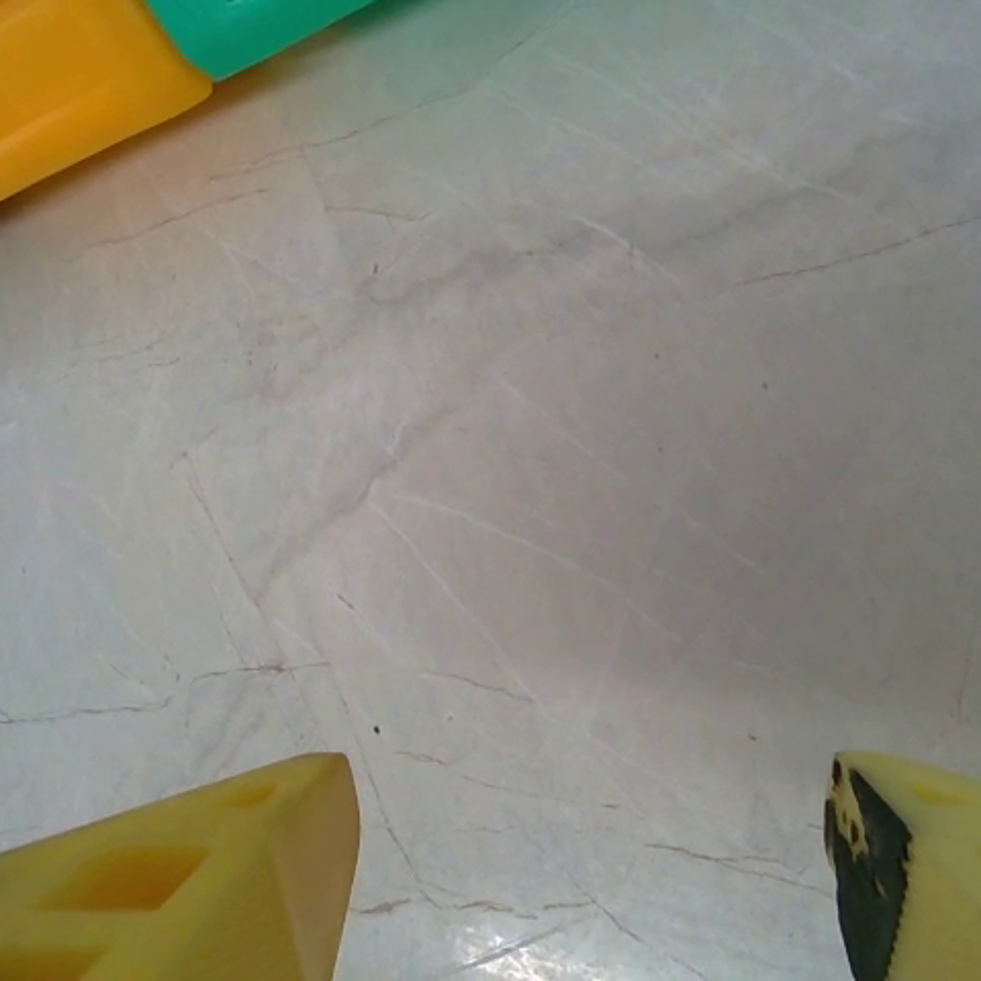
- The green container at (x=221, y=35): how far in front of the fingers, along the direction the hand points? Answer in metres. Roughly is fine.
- 0.10m
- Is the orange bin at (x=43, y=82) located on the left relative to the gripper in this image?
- yes
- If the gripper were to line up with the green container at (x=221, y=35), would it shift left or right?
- left
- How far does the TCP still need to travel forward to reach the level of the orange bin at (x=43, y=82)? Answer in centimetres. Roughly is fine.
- 11cm
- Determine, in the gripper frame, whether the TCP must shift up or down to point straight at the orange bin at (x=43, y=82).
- up
